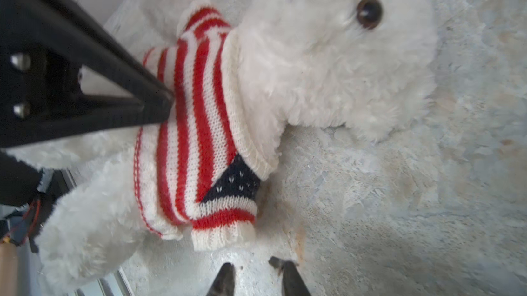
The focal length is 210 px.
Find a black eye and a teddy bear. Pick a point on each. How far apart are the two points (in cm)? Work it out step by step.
Black eye: at (369, 10), depth ~ 11.4 cm
Teddy bear: at (325, 56), depth ~ 12.5 cm
Difference across the image ~ 2.7 cm
Depth difference = 12.5 - 11.4 = 1.1 cm
Total distance = sqrt(difference across the image**2 + depth difference**2) = sqrt(2.7**2 + 1.1**2) = 2.9 cm
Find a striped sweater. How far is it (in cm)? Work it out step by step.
Position in the image: (200, 166)
Edge pixels: (164, 48), (227, 244)
Span in the image = sqrt((227 - 164)**2 + (244 - 48)**2) = 206 px
Real span ~ 13.9 cm
Depth = focal length * real span / span in the image = 210 * 13.9 / 206 = 14.2 cm
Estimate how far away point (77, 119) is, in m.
0.11
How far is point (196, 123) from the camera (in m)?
0.14
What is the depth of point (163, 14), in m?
0.18
